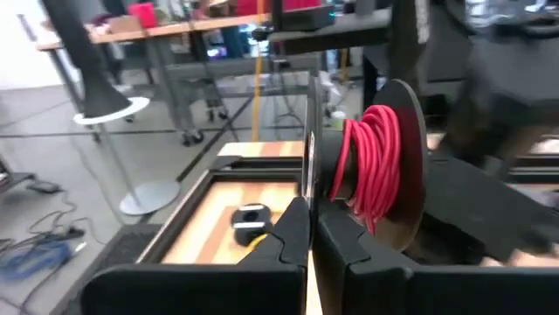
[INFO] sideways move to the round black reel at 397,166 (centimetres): 3.3 right
